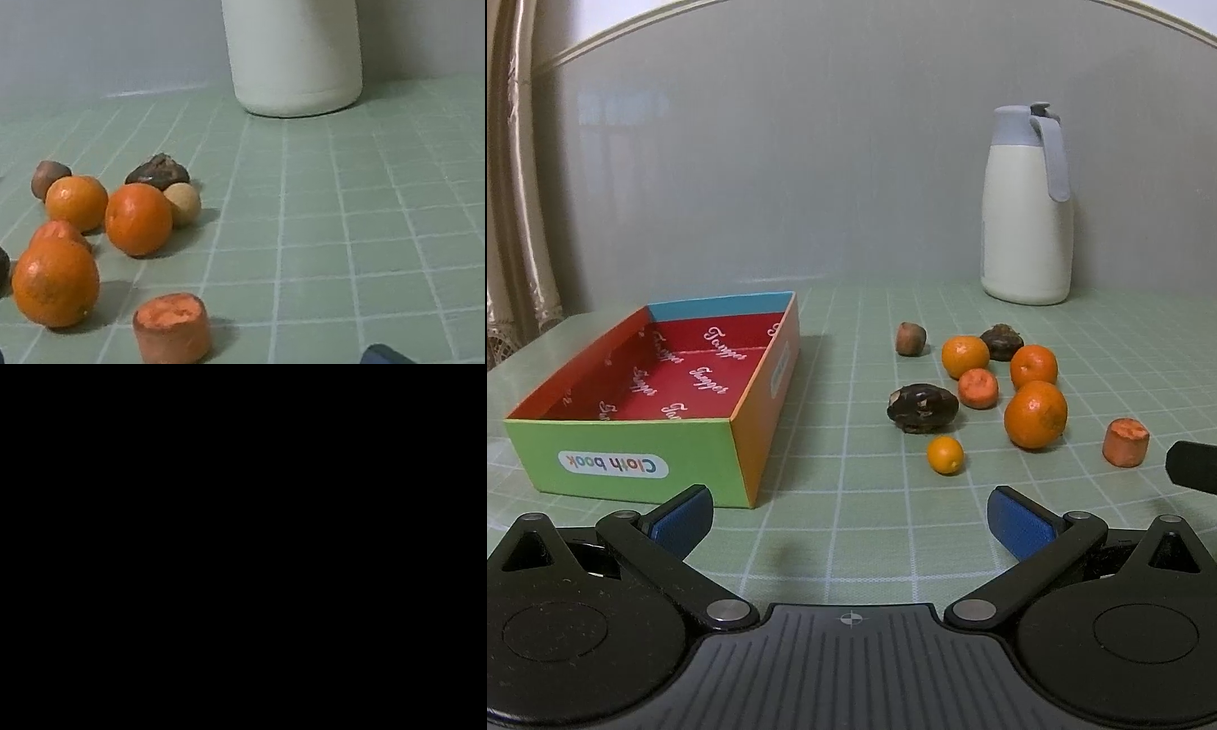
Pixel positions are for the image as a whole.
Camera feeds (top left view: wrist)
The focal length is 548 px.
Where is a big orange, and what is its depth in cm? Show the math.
Position in the image: (56, 284)
Endpoints: (55, 239), (55, 329)
Apparent size = 329 - 239 = 90 px
Physical size ≈ 4.1 cm
Distance = focal length * physical size / apparent size = 548 * 4.1 / 90 = 25.0 cm
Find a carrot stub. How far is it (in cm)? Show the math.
Position in the image: (173, 330)
Endpoints: (137, 341), (209, 323)
Apparent size = sqrt((209 - 137)^2 + (341 - 323)^2) = 74 px
Physical size ≈ 2.9 cm
Distance = focal length * physical size / apparent size = 548 * 2.9 / 74 = 21.5 cm
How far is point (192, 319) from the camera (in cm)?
20.8
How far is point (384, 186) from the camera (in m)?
0.335
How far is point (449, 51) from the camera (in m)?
0.541
